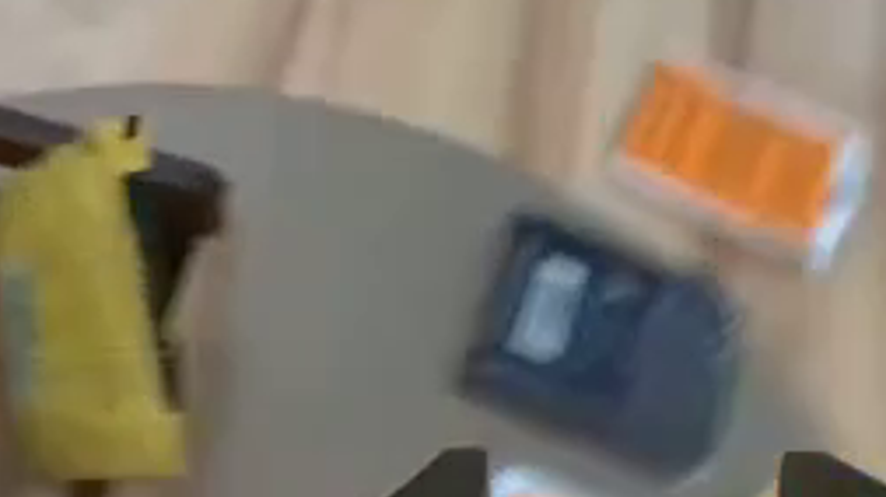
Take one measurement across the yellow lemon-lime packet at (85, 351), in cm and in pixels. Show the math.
True size ≈ 6.4 cm
Opposite edges: (61, 149), (100, 476)
Size in the image = √((100 - 61)² + (476 - 149)²) = 329 px
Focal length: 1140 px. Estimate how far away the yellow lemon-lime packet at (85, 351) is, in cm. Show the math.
Distance = focal length × true size / size in the image = 1140 × 6.4 / 329 = 22.2 cm
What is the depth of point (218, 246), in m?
0.249
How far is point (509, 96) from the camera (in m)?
0.367
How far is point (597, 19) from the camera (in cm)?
39.8
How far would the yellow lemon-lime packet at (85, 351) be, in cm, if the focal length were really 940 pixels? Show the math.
Distance = focal length × true size / size in the image = 940 × 6.4 / 329 = 18.3 cm
